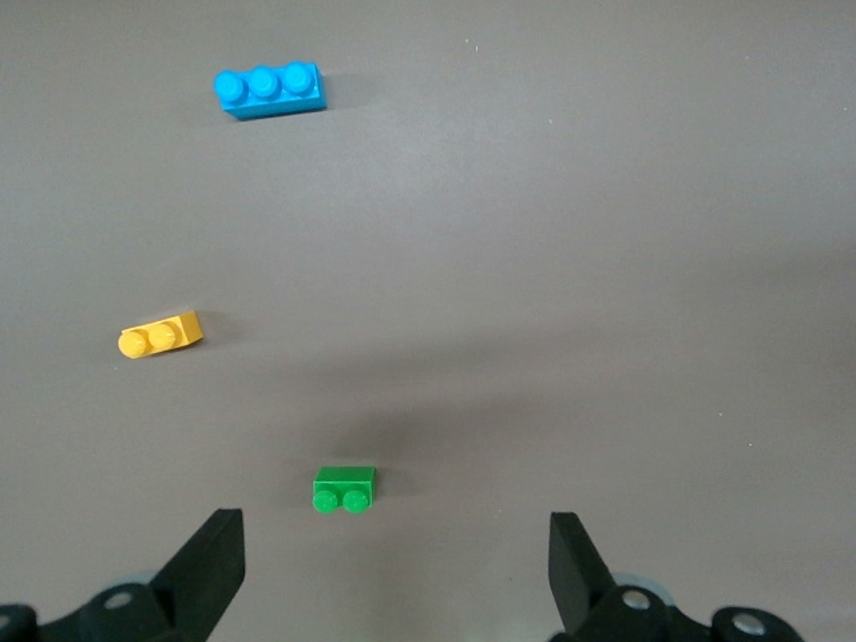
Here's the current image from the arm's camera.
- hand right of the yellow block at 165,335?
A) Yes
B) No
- A) Yes
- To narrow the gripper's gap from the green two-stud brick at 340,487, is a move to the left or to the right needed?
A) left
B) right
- A) left
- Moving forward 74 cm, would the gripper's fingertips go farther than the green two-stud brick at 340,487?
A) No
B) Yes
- B) Yes
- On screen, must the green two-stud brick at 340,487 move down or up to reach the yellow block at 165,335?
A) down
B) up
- B) up
